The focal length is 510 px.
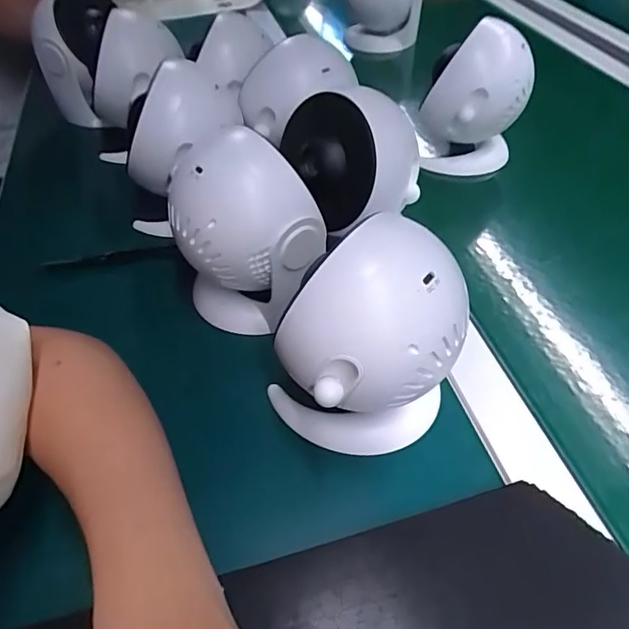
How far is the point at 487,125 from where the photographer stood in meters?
0.52

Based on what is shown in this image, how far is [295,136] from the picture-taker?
414 millimetres

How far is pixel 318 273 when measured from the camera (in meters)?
0.27

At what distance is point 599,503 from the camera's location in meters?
0.32

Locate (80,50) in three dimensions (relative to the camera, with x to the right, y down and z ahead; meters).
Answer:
(-0.257, -0.289, 0.558)

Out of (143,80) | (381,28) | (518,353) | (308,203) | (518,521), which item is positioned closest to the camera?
(518,521)

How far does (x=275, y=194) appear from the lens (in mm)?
331

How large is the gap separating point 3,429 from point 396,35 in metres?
0.78

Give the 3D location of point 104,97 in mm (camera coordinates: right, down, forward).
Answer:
(-237, -244, 573)

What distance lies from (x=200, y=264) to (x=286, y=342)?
0.11 metres

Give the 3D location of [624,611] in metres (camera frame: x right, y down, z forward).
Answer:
(0.158, 0.151, 0.259)

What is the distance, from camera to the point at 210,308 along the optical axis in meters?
0.41

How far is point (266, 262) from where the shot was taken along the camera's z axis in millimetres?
340

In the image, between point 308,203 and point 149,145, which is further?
point 149,145

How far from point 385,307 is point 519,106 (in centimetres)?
37.2

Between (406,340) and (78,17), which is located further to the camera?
(78,17)

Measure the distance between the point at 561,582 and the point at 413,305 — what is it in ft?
0.55

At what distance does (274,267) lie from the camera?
345 millimetres

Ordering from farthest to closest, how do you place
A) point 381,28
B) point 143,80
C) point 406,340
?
point 381,28
point 143,80
point 406,340

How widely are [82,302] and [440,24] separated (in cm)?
71.9

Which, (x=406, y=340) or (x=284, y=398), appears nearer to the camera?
(x=406, y=340)

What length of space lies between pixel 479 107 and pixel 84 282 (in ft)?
1.33

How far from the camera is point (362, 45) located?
76.0 cm
